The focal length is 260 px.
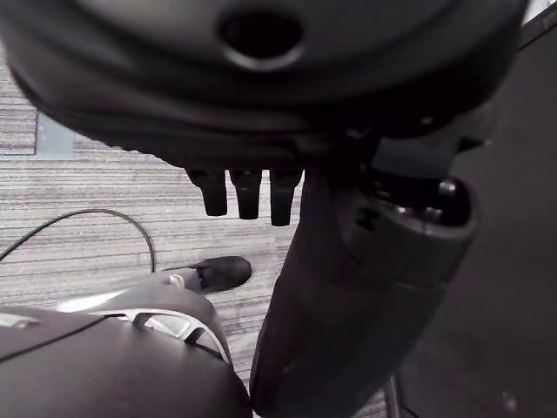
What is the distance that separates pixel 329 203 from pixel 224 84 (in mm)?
33

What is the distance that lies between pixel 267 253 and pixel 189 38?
1.881 feet

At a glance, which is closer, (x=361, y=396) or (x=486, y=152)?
(x=361, y=396)

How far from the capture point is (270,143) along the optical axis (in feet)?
0.200

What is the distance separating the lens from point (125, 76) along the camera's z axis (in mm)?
49

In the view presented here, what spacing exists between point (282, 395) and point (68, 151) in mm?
626

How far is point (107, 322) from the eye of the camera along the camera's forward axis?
0.062 metres

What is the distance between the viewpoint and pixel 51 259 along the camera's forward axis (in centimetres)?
47.7

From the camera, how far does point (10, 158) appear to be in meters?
0.482

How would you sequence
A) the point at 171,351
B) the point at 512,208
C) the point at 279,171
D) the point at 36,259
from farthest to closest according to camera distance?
the point at 36,259, the point at 512,208, the point at 279,171, the point at 171,351

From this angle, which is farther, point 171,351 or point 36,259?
point 36,259

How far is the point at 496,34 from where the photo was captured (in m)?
0.038

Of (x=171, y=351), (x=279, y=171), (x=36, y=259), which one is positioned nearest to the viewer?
(x=171, y=351)

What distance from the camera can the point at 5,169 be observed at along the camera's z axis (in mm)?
477

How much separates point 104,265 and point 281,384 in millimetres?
544

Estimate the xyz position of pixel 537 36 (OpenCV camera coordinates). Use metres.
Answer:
(0.195, -0.137, 0.193)

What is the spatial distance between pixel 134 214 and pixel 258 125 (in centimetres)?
55.0

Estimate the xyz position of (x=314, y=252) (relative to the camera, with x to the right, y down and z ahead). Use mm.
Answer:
(9, 8, 64)

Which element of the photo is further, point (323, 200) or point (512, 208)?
point (512, 208)

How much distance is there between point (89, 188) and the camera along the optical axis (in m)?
0.512

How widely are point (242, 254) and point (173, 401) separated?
1.729ft

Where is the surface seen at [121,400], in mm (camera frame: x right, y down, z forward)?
(-37, 43, 62)

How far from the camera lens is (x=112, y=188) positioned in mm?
523
